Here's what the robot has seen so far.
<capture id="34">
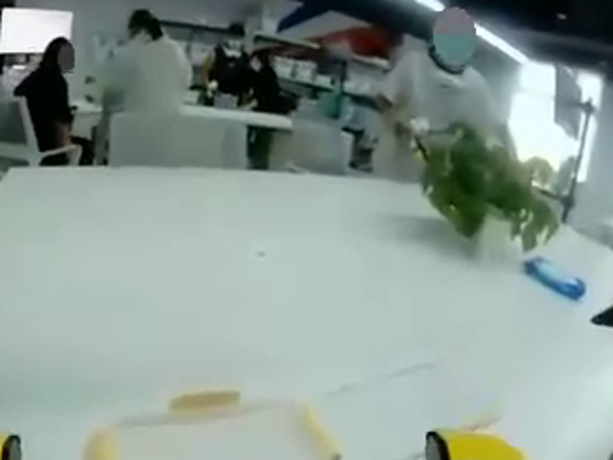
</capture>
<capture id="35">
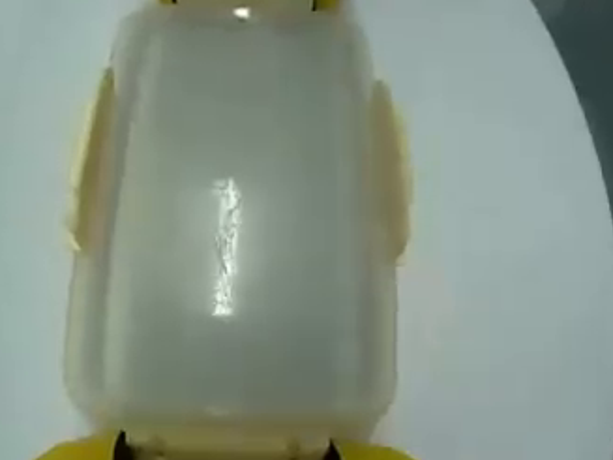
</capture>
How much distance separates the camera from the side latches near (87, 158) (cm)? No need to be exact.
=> 12 centimeters
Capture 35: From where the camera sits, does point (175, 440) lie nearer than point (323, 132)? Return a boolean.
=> true
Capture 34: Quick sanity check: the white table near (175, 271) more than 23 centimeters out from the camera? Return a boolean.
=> true
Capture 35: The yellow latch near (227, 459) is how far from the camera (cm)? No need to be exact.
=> 10 centimeters
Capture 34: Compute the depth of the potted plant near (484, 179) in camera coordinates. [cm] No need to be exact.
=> 83 centimeters
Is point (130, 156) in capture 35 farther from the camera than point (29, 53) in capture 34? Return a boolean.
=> false
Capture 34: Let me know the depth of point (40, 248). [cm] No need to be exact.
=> 51 centimeters
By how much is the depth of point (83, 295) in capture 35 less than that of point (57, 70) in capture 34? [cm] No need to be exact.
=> 171 centimeters
